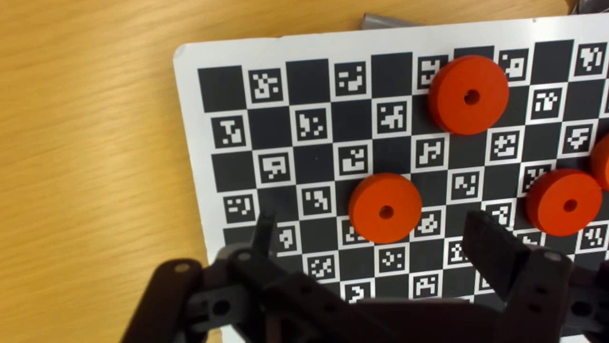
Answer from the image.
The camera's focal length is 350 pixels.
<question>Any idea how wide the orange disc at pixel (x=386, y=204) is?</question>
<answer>The real-world width of the orange disc at pixel (x=386, y=204) is close to 3.6 cm.</answer>
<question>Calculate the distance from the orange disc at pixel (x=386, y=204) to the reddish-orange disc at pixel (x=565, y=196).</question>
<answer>The straight-line distance between the orange disc at pixel (x=386, y=204) and the reddish-orange disc at pixel (x=565, y=196) is 9.5 cm.</answer>
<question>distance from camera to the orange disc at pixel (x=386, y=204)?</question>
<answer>The orange disc at pixel (x=386, y=204) is at a depth of 17.4 cm.</answer>
